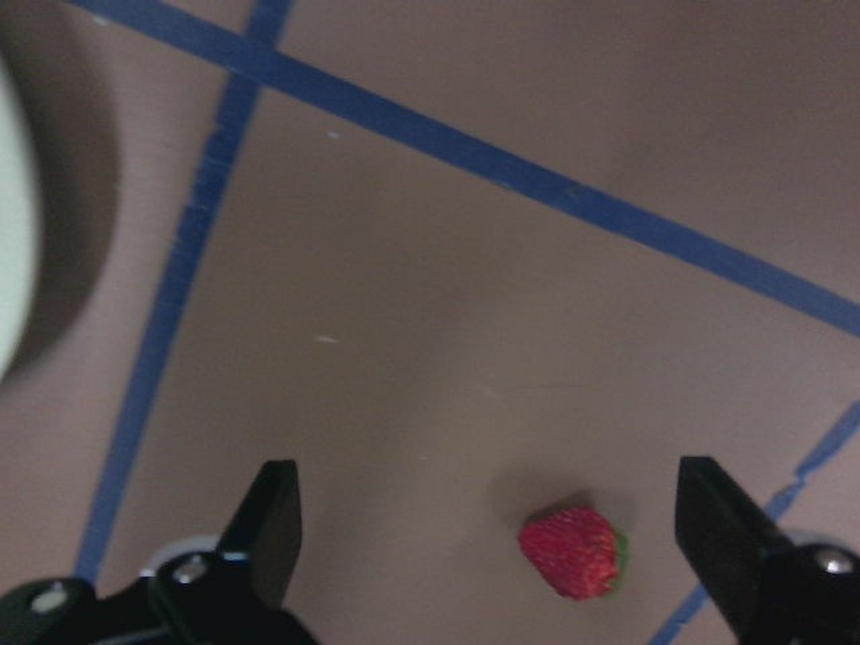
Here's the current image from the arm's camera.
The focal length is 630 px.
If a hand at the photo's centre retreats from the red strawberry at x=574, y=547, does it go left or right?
left

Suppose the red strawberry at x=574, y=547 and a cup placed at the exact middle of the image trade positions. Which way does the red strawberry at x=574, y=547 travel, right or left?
left

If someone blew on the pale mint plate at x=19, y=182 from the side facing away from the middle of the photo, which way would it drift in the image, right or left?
right

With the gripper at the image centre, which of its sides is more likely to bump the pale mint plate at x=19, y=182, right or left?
left

